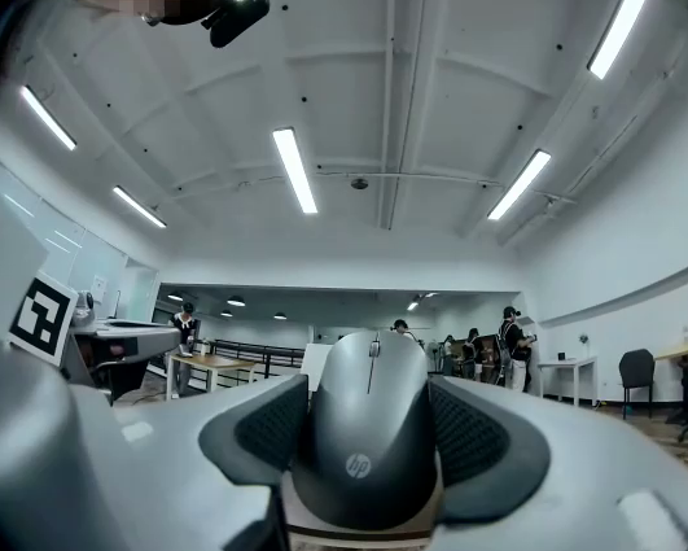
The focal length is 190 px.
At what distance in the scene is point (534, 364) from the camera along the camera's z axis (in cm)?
260.1

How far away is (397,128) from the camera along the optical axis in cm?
212.7

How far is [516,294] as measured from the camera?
10.890ft

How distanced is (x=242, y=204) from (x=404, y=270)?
357.8 cm

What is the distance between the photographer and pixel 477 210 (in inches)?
119.79

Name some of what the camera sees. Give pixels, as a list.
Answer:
- mouse [371, 431]

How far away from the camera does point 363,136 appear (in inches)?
91.55

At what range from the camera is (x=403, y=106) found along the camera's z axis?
1.83 metres

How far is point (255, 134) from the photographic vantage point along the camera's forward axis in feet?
7.91

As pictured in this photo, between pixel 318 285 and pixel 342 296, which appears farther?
pixel 342 296

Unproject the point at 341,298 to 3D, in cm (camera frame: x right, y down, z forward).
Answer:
(-8.3, 69.1, 576.6)

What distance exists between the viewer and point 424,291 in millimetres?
3446

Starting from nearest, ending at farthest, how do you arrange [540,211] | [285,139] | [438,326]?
[285,139] < [540,211] < [438,326]

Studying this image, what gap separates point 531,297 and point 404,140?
3.92m

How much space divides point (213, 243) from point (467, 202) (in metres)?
5.50

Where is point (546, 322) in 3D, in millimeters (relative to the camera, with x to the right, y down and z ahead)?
(3847, 894, 2550)

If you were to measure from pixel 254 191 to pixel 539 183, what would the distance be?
486.3 centimetres
